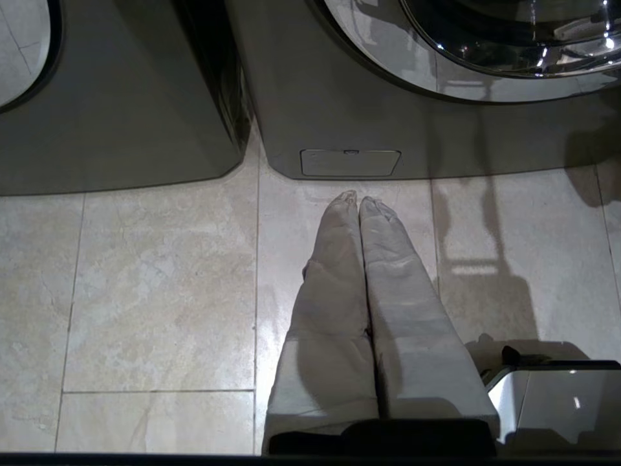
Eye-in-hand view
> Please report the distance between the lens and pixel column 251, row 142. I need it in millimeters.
846
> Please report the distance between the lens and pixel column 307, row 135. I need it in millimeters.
632
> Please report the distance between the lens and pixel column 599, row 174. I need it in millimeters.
818
